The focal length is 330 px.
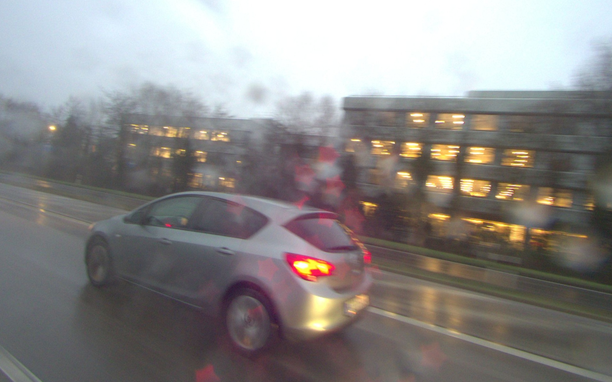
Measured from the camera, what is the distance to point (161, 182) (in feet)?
106

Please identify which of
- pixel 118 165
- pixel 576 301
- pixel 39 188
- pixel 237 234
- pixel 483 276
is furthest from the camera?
pixel 118 165

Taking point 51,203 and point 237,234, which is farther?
point 51,203

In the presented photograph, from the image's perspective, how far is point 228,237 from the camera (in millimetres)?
3396

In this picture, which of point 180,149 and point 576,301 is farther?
point 180,149

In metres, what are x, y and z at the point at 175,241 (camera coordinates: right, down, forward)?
(-1.45, 0.55, 3.71)

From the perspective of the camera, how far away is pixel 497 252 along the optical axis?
67.2ft

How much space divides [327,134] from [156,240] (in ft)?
72.5

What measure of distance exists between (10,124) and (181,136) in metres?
13.0

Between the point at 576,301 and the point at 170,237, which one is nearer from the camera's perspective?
the point at 170,237

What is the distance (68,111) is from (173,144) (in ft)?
29.9

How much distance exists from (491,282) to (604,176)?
16.1 meters

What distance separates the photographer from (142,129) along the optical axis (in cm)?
3145

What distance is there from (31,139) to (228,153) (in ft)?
48.0

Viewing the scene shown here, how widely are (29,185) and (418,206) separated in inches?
1025

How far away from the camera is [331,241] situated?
2.93 metres

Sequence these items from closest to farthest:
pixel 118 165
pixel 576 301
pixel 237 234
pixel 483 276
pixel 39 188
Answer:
pixel 237 234, pixel 576 301, pixel 483 276, pixel 39 188, pixel 118 165

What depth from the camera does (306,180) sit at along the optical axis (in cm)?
2697

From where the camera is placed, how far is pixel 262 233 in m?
3.45

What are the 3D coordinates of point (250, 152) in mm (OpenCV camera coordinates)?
(-5122, -3361, 31070)

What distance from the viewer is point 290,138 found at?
2869 cm

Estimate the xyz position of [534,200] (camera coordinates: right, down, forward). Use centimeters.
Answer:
(2324, 99, 3383)

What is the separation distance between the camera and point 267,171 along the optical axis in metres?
34.3
